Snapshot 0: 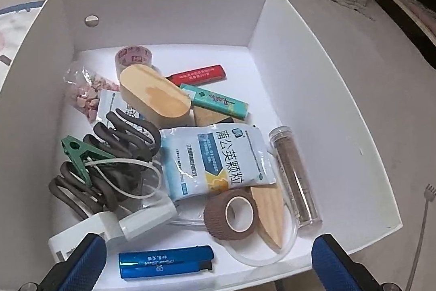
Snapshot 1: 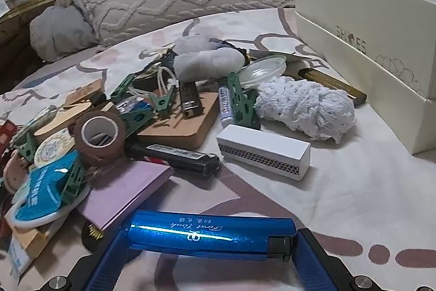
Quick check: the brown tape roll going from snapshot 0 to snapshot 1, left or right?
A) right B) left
B)
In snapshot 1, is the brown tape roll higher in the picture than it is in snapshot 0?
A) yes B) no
A)
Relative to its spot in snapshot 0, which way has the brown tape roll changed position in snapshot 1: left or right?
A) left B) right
A)
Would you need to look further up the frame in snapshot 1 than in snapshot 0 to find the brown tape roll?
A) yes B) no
A)
